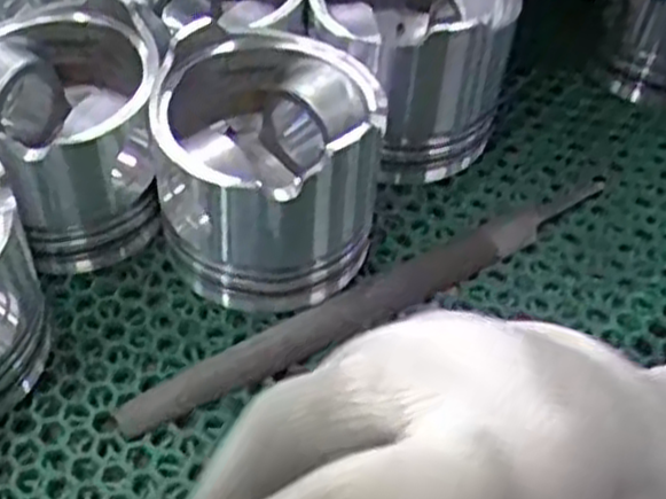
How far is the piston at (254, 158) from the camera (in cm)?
38.1
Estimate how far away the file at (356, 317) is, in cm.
38.5
